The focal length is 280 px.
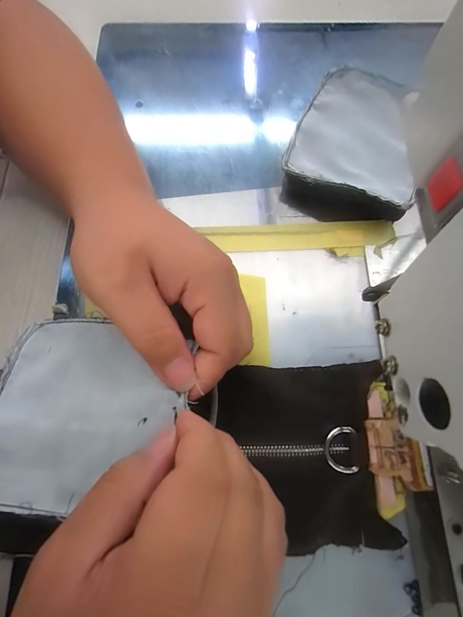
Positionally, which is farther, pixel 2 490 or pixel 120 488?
pixel 2 490

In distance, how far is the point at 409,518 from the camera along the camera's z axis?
0.179 meters

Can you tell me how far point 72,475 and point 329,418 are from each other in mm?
163

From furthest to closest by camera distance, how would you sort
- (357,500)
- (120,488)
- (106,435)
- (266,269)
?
1. (266,269)
2. (357,500)
3. (106,435)
4. (120,488)

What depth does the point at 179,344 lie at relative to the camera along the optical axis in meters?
0.147

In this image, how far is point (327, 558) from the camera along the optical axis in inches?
6.82

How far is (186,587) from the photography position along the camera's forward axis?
3.33 inches

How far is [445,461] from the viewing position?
0.175 metres

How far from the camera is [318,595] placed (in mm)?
169

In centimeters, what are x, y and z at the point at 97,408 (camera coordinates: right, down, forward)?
(-7.9, 6.0, 17.5)

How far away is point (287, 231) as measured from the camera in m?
0.247

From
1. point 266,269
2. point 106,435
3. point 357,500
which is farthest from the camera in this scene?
point 266,269

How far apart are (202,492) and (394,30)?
1.520ft

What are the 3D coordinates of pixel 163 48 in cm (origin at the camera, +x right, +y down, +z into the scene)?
(-7.3, -28.2, 32.2)

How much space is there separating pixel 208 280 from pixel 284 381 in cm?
10.4

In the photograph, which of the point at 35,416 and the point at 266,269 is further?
the point at 266,269

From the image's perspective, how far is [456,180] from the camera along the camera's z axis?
85mm

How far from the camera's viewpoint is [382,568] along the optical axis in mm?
171

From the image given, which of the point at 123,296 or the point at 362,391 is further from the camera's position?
the point at 362,391

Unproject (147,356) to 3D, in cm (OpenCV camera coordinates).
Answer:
(-4.2, 2.4, 14.5)

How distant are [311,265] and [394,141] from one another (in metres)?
0.132

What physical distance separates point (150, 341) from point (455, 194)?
0.132m

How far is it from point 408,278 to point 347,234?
0.135 metres
